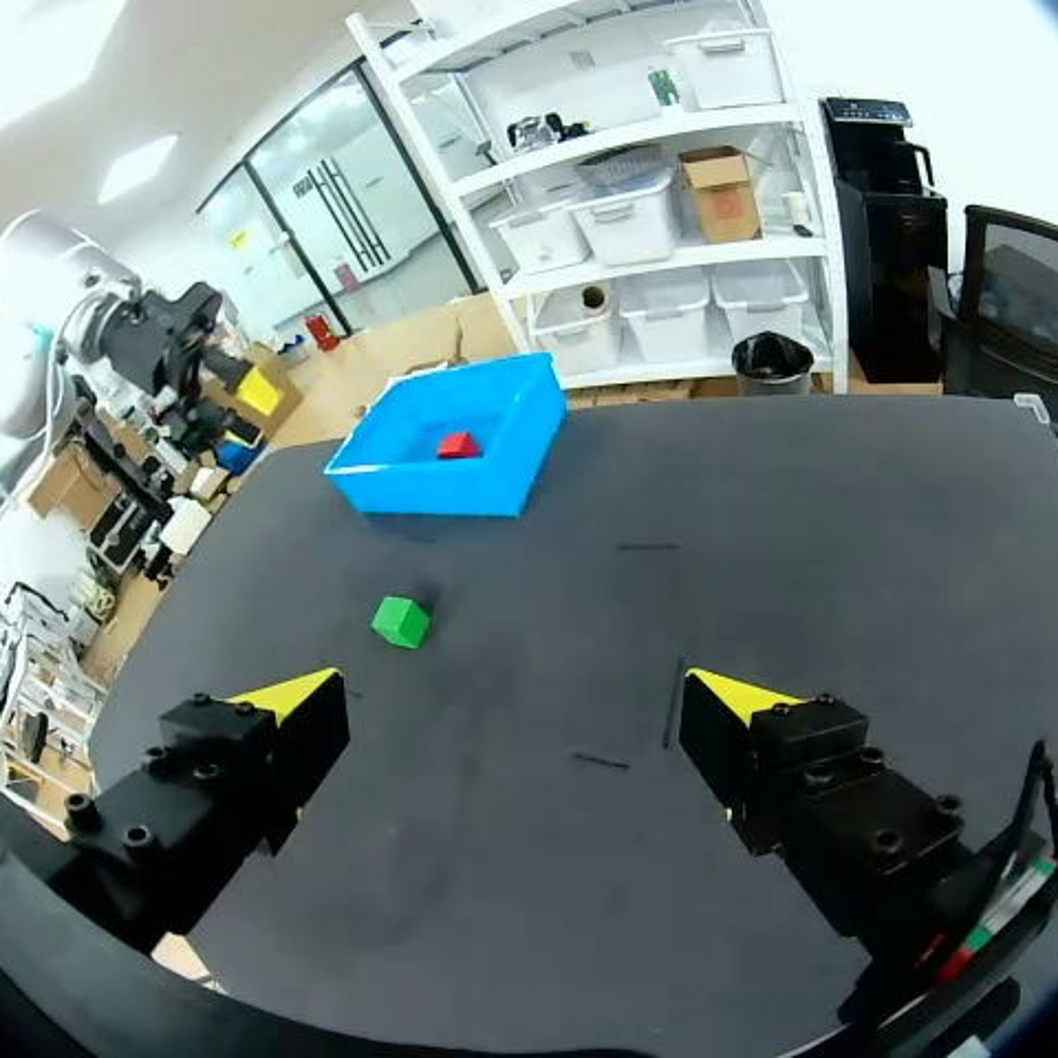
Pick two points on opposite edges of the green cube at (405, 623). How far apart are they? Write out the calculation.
Real span: about 4.5 cm
Edges: (376, 609), (426, 634)
Apparent span = sqrt((426 - 376)^2 + (634 - 609)^2) = 56 px
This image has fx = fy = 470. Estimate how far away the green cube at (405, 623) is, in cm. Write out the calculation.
Depth = focal length * real span / apparent span = 470 * 4.5 / 56 = 37.8 cm
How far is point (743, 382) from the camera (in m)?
1.21
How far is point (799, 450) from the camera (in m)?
0.34
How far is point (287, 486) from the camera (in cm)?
65.9
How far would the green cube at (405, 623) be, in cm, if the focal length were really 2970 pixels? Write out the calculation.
Depth = focal length * real span / apparent span = 2970 * 4.5 / 56 = 238.7 cm
